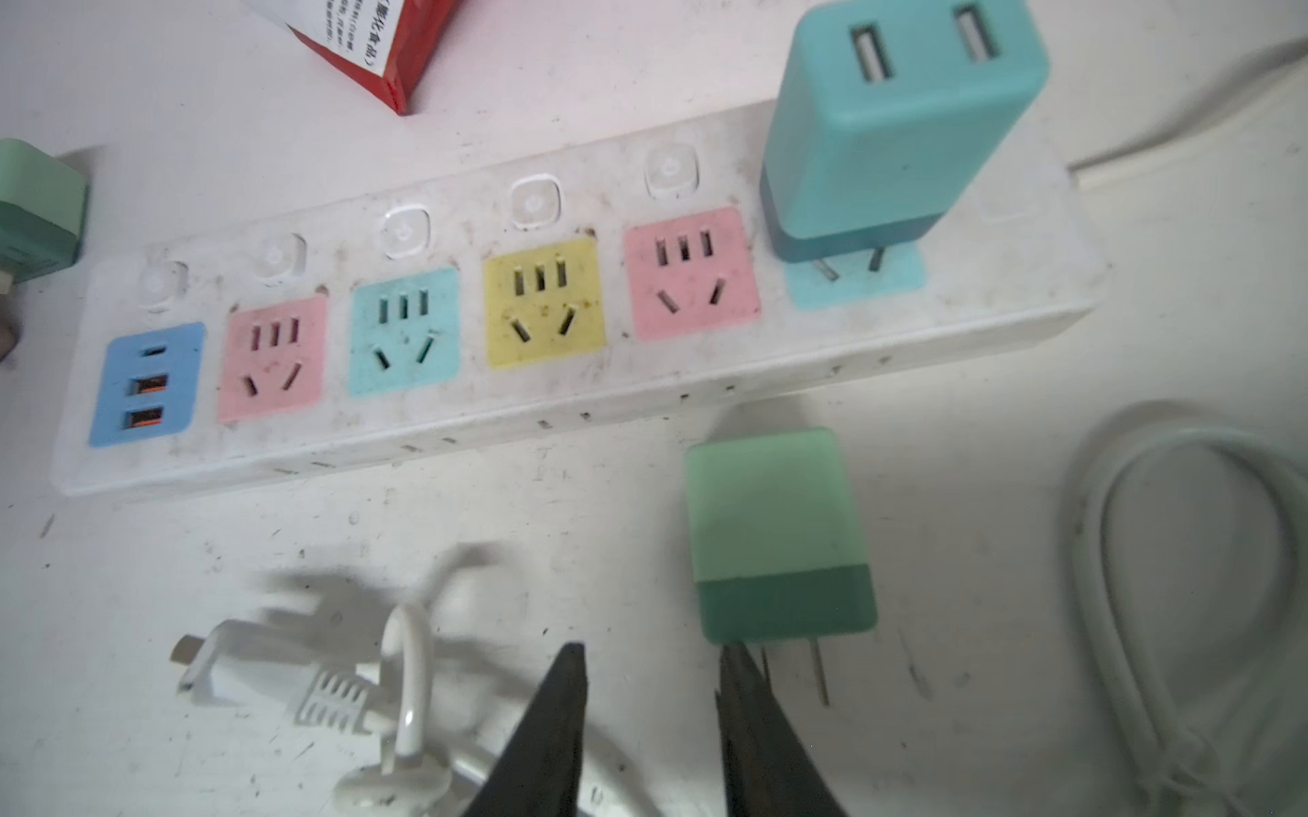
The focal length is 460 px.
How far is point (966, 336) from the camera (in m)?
0.118
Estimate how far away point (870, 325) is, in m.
0.116
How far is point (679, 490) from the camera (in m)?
0.141
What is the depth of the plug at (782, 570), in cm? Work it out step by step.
Real span ≈ 4.0 cm
Edges: (696, 584), (867, 557)
Apparent span = √((867 − 696)² + (584 − 557)²) = 173 px
Depth = focal length × real span ÷ apparent span = 460 × 4.0 ÷ 173 = 10.6 cm
